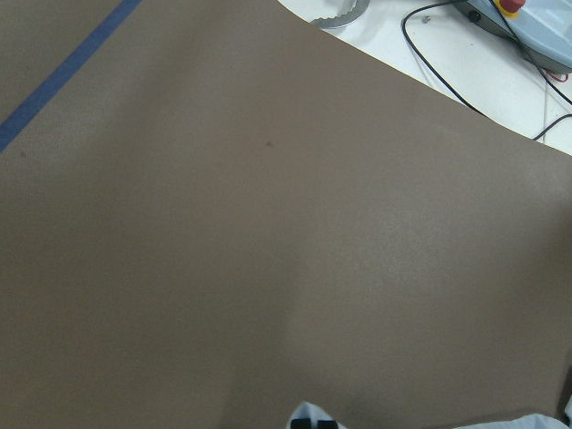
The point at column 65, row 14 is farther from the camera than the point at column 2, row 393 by 0.087m.
